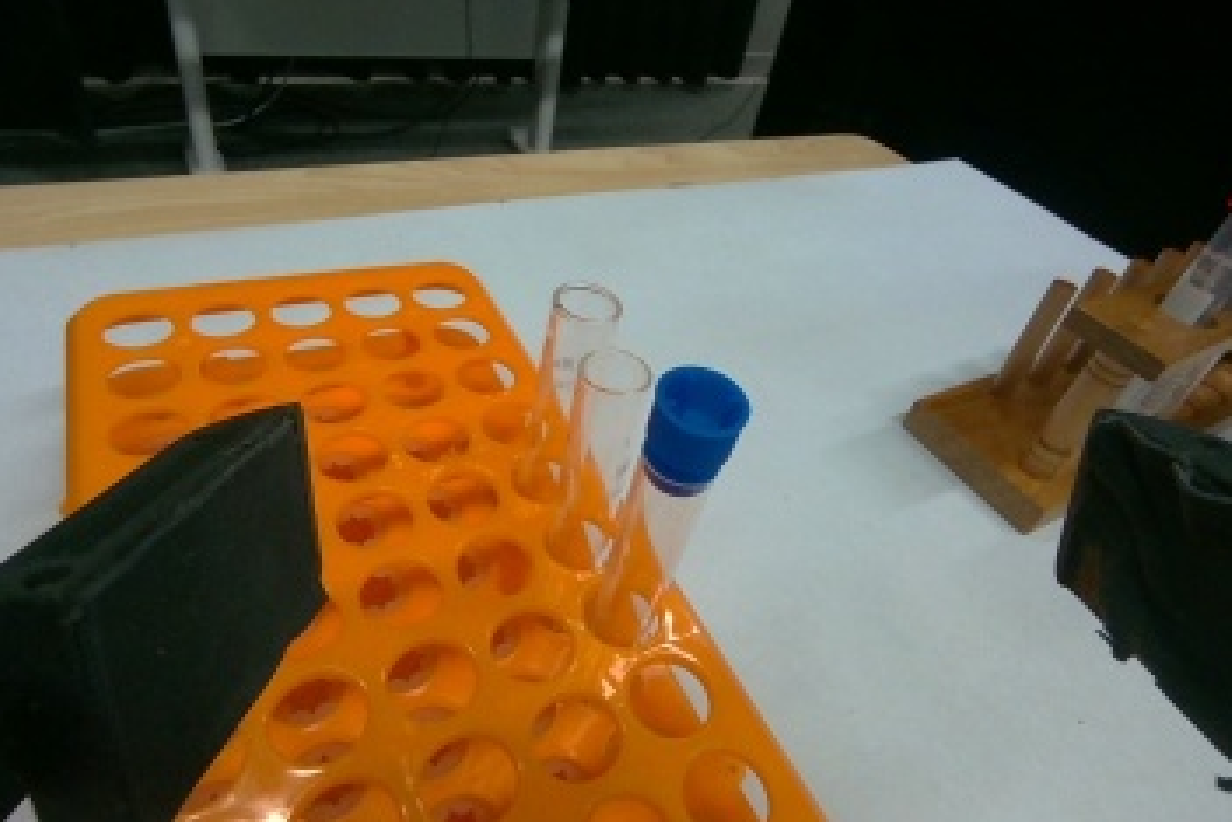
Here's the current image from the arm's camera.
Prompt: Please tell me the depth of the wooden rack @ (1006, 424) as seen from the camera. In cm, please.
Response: 31.7 cm

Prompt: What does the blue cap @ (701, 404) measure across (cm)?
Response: 1.4 cm

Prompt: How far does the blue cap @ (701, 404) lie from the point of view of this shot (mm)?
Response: 132 mm

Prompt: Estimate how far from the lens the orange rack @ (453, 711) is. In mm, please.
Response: 156 mm

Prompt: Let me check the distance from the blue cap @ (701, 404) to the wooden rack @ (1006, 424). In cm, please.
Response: 23.8 cm

